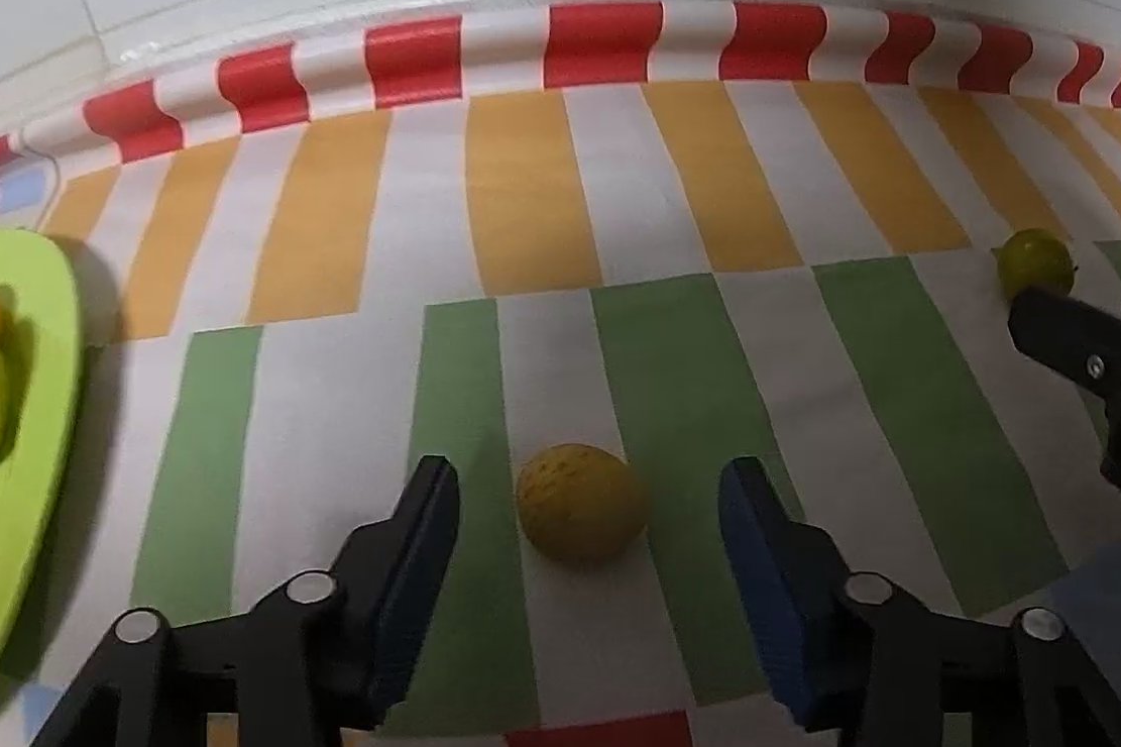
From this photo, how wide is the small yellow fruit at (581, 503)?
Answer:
2.7 centimeters
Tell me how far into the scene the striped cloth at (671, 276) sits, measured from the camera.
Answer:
18.3 centimeters
